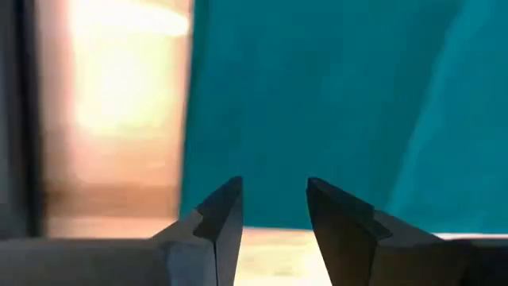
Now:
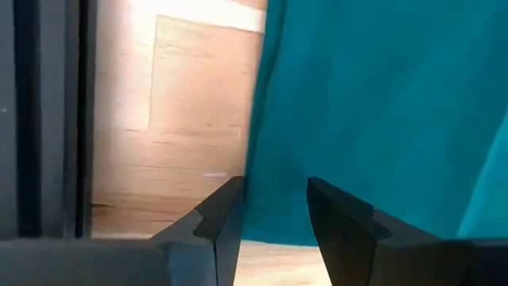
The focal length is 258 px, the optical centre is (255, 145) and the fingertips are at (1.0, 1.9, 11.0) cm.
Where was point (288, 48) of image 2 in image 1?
[214, 48]
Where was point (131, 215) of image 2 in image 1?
[81, 201]
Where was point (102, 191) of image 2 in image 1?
[52, 181]
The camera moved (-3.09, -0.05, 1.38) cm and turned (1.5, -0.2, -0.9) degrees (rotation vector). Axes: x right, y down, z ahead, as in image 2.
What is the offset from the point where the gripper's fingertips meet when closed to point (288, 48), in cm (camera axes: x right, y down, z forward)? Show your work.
Same point in image 1: (214, 48)
Lens distortion: small
With the camera's turn undone = (214, 48) rotated by (-1.5, 0.2, 0.9) degrees = (217, 55)
Shift in x = 217 - 288 = -71 px
Pixels from centre = 217 - 255 = -38 px
Depth = (focal length × move right - pixels from centre × move ahead) / shift = (258 × (-3.09) - (-38) × 1.38) / (-71) = (-797.22 - (-52.44)) / (-71) = -744.78 / (-71) = 10.5 cm
Right of the camera = (x - centre x) × depth / focal length = (288 - 255) × 10.5 / 258 = 1.3 cm
Down from the camera = (y - centre y) × depth / focal length = (48 - 145) × 10.5 / 258 = -3.9 cm
From the fingertips = (right, down, depth) - fingertips = (1.3, -3.9, 10.5) - (1.0, 1.9, 11.0) = (0.3, -5.8, -0.5) cm
Is that point where the fingertips would close? no
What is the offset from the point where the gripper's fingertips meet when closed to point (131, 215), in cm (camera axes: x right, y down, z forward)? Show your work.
Same point in image 1: (81, 201)
Lens distortion: small
With the camera's turn undone = (81, 201) rotated by (-1.5, 0.2, 0.9) degrees = (80, 205)
Shift in x = 80 - 131 = -51 px
Pixels from centre = 80 - 255 = -175 px
Depth = (focal length × move right - pixels from centre × move ahead) / shift = (258 × (-3.09) - (-175) × 1.38) / (-51) = (-797.22 - (-241.5)) / (-51) = -555.72 / (-51) = 10.9 cm
Right of the camera = (x - centre x) × depth / focal length = (131 - 255) × 10.9 / 258 = -5.2 cm
Down from the camera = (y - centre y) × depth / focal length = (215 - 145) × 10.9 / 258 = 3.0 cm
From the fingertips = (right, down, depth) - fingertips = (-5.2, 3.0, 10.9) - (1.0, 1.9, 11.0) = (-6.2, 1.1, -0.1) cm
Is that point where the fingertips would close? no
